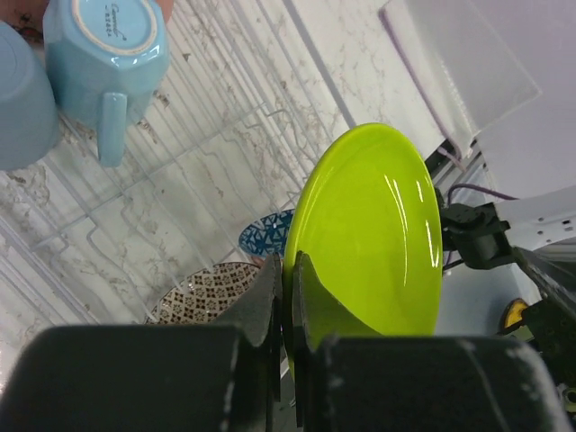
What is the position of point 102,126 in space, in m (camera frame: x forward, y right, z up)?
(0.248, -0.135, 0.064)

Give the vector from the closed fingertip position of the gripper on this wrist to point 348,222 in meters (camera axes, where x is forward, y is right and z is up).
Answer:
(0.037, 0.031, 0.016)

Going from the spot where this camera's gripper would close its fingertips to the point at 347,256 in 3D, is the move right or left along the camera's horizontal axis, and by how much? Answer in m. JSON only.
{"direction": "right", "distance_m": 0.031}

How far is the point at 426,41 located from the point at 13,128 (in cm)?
67.6

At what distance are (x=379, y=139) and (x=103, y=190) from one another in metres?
0.260

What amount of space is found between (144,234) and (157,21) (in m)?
0.191

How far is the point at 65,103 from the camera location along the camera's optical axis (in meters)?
0.260

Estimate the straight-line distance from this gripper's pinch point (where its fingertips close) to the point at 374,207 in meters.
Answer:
0.075

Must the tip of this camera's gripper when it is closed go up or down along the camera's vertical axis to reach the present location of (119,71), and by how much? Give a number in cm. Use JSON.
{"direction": "up", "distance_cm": 11.0}

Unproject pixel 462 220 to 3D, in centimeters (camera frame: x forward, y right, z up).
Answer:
(48.6, 23.4, -0.4)

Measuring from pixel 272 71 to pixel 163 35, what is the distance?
0.232 meters

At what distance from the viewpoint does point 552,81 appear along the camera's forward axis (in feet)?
1.997

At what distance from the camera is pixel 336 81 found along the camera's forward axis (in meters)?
0.513

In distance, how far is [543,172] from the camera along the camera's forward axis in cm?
70.8

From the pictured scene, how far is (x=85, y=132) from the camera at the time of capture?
316mm

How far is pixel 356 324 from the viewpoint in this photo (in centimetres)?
7.9

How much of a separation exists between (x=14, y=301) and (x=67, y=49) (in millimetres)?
201

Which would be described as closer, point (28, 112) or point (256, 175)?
point (28, 112)

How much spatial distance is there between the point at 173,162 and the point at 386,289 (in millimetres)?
252

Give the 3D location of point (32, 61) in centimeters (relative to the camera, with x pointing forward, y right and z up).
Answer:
(19.3, -14.4, 8.6)

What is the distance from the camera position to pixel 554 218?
0.423 metres

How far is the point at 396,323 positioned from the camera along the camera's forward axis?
218 mm

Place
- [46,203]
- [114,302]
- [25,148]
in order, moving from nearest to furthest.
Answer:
1. [25,148]
2. [46,203]
3. [114,302]

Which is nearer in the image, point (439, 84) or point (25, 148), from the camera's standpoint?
point (25, 148)

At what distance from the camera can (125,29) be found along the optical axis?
0.717ft

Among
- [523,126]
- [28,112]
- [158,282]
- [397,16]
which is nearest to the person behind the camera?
[28,112]

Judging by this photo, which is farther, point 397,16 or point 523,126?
point 523,126
